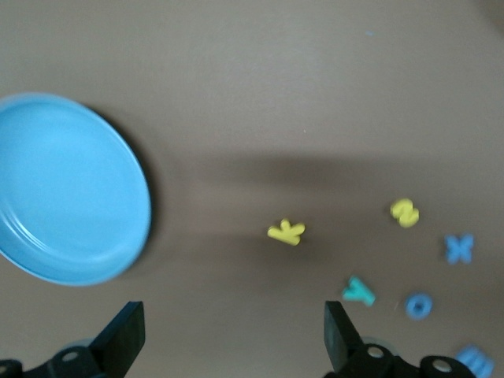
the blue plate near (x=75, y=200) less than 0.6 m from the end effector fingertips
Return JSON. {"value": true}
